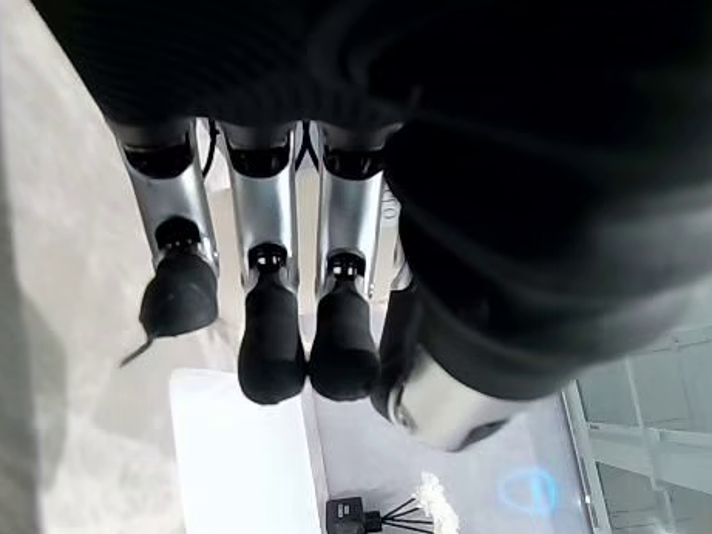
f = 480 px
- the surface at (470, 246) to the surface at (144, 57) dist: 0.053 m
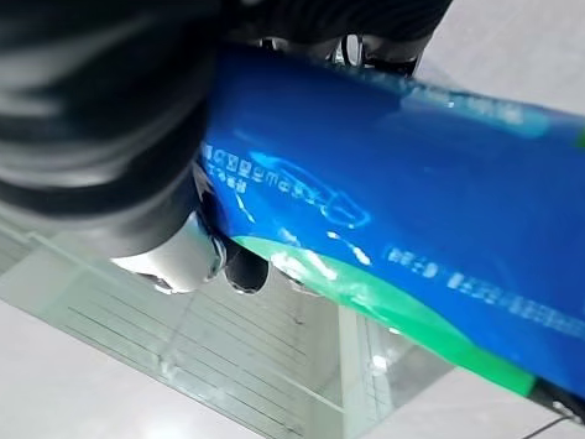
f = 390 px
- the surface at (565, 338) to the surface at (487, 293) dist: 0.016 m
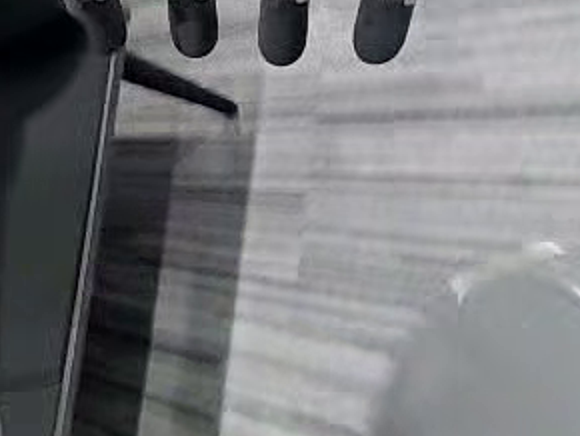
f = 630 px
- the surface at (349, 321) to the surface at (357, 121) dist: 0.226 m
